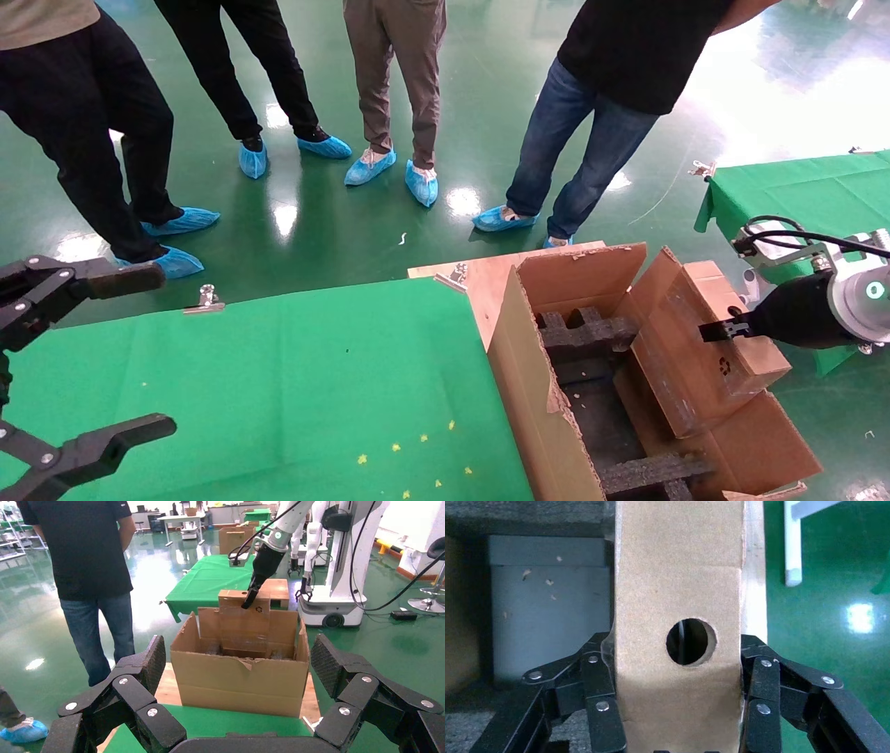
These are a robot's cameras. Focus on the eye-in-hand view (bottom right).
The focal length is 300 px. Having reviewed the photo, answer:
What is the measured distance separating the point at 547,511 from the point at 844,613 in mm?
1281

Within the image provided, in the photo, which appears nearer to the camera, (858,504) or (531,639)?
(531,639)

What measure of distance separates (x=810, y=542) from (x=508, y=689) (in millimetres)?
1173

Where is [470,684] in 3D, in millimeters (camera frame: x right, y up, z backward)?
(-280, -81, -413)

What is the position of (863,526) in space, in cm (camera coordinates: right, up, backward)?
(79.6, 41.0, -122.4)

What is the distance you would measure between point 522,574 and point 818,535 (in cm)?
114.5

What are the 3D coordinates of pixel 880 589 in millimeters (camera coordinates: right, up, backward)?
(471, 82, -674)

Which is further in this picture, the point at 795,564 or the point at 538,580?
the point at 795,564

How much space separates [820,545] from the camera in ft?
3.913

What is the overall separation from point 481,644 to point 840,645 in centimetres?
132.1

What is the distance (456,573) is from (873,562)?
1452mm

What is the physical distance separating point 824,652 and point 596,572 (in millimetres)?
1147

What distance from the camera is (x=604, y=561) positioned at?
430mm

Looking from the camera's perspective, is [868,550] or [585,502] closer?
[585,502]

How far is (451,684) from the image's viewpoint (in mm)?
376

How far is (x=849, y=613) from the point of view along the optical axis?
4.174ft

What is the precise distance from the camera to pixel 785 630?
122.7cm

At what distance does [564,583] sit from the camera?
1.423 feet

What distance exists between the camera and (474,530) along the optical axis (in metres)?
0.357

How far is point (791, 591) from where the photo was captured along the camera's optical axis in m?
1.205

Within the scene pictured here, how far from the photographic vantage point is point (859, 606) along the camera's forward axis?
1.278 m
